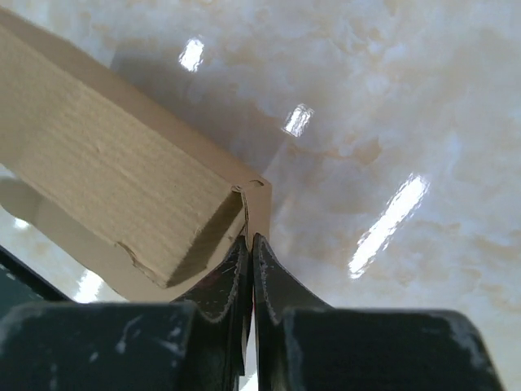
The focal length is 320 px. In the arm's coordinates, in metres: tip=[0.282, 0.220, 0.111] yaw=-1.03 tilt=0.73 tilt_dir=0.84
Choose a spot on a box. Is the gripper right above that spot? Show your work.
Box: pixel (122, 171)
Where the gripper would land: (287, 202)
Offset right in the picture ~ -0.045 m
Offset up in the picture ~ 0.034 m
Picture right, in the arm's axes = (cos(yaw), sin(yaw)) = (cos(-1.03), sin(-1.03)) = (0.515, -0.857)
Picture up, in the arm's axes = (-sin(yaw), cos(yaw)) = (0.857, 0.515)
Move = offset right * picture right + offset up * picture up = -0.045 * (0.515, -0.857) + 0.034 * (0.857, 0.515) = (0.006, 0.056) m
New position = tip + move = (0.282, 0.220) + (0.006, 0.056) = (0.288, 0.276) m
Distance to move = sqrt(0.006**2 + 0.056**2) = 0.056 m
Lined up (within 0.02 m)? 0.056 >= 0.02, so no
